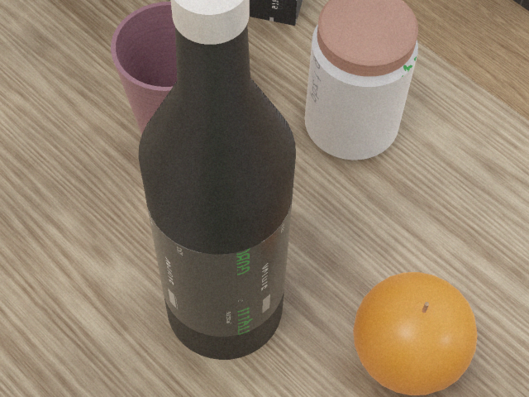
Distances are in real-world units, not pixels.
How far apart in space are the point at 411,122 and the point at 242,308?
23.2cm

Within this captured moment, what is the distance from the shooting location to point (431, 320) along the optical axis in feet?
1.755

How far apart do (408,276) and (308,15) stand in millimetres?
266

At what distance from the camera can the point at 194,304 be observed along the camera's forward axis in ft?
1.717

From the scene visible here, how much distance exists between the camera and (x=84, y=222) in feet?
2.098

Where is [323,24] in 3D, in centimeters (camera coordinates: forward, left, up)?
(58.6, -3.7, 10.9)

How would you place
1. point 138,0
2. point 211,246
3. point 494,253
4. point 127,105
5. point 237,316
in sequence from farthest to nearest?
point 138,0 > point 127,105 > point 494,253 > point 237,316 > point 211,246

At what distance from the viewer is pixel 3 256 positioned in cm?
62.6

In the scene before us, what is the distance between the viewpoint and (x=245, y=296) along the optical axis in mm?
513

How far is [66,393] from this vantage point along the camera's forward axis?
0.580 meters

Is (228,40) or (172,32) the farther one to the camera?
(172,32)

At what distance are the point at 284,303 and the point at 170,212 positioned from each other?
0.193m

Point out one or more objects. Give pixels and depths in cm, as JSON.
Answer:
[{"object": "bottle", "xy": [218, 187], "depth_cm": 42.0}]

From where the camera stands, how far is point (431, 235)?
640 mm

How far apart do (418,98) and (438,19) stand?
43.03 inches

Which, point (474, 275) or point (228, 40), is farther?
point (474, 275)

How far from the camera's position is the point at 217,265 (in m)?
0.474

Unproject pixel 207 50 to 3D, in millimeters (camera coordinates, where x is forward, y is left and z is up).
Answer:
(362, 22, 57)
